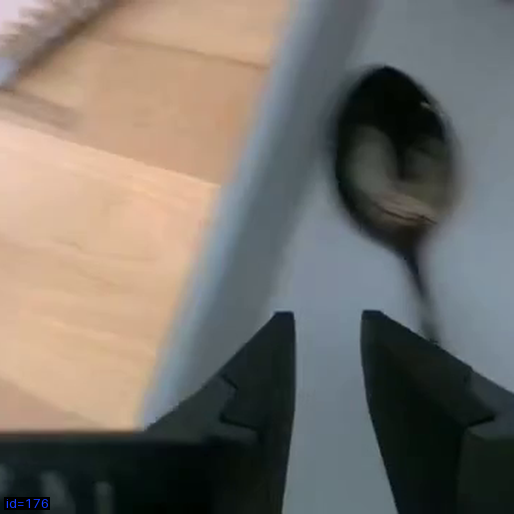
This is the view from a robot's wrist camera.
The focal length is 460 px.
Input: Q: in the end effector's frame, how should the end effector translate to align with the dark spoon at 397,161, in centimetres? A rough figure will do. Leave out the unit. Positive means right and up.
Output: [2, 3]
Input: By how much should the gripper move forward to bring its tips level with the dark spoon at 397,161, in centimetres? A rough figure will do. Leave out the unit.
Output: 6
